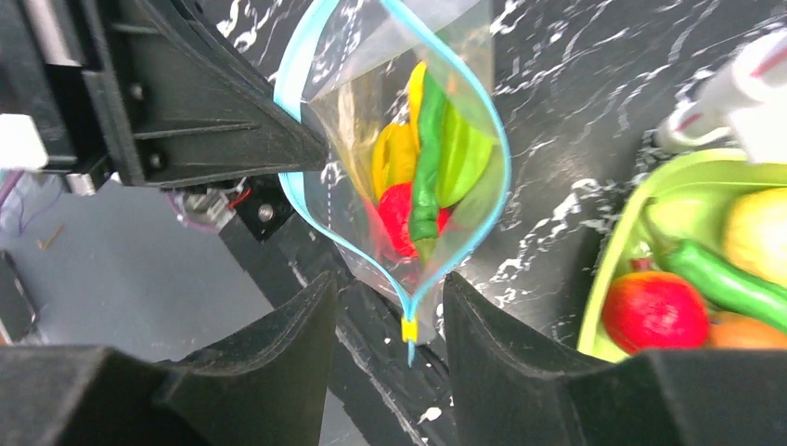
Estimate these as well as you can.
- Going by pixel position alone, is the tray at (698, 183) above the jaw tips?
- Yes.
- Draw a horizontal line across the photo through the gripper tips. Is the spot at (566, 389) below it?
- Yes.
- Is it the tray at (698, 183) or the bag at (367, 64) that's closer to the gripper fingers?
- The bag.
